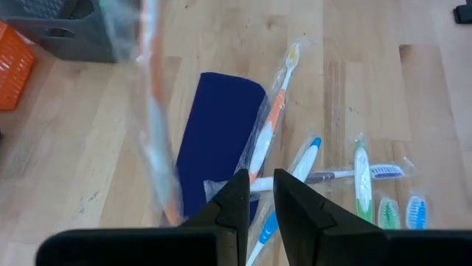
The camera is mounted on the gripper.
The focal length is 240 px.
If the robot grabbed at the view's centre and missed the orange bin @ (17, 56), which way should the next attempt move, left or right?
Answer:
Left
Which side, left or right, should the arm veer to avoid clipping the orange bin @ (17, 56)?
Answer:
Right
